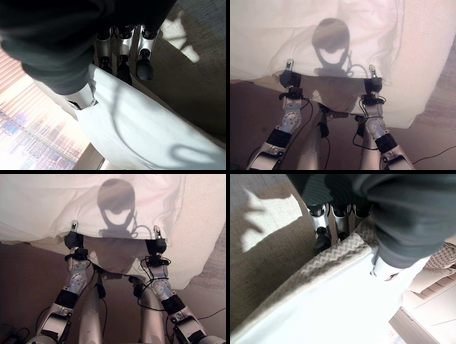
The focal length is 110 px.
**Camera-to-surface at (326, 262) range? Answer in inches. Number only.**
3.2

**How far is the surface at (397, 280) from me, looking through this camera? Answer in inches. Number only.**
4.8

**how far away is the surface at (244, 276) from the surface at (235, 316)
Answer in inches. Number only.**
2.7

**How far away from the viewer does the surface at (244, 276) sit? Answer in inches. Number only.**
5.6

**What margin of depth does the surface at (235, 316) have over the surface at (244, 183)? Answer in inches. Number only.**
2.1

